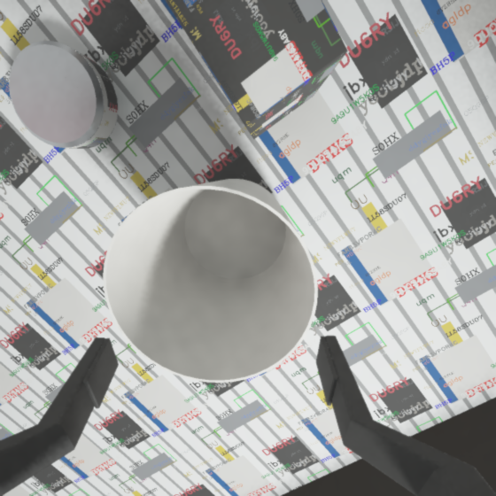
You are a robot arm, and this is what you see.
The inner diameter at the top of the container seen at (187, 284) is 123 millimeters.
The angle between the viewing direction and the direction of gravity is 18 deg.
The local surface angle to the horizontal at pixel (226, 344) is 88 deg.
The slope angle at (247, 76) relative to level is 0 deg.
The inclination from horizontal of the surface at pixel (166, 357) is 88 deg.
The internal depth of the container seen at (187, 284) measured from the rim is 148 millimeters.
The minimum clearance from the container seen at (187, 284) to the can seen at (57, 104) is 100 millimeters.
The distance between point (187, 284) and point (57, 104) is 196 millimeters.
